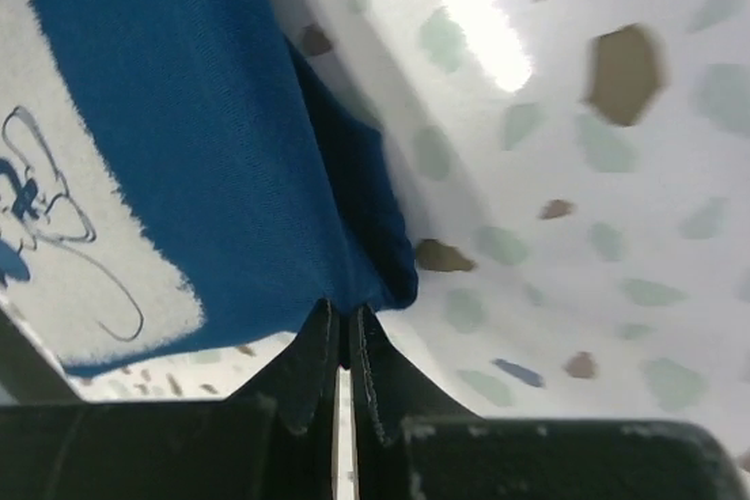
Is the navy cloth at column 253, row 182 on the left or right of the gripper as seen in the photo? The navy cloth at column 253, row 182? left.
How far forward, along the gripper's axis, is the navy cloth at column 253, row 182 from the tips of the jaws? 31 mm ahead.
